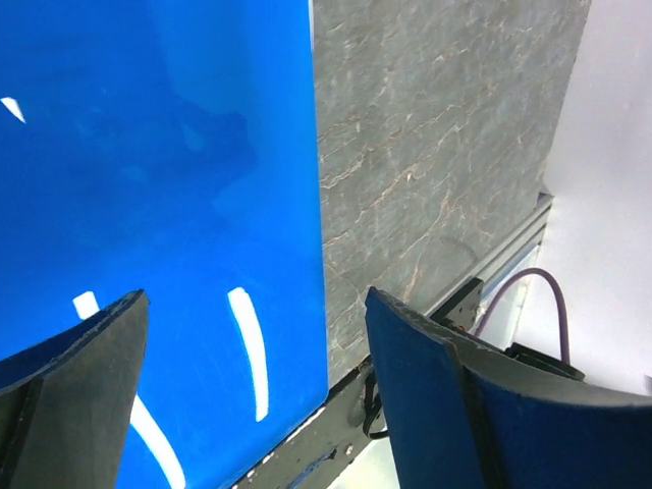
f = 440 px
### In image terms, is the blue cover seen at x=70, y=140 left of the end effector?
yes

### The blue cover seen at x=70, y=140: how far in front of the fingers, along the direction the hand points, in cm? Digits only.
4

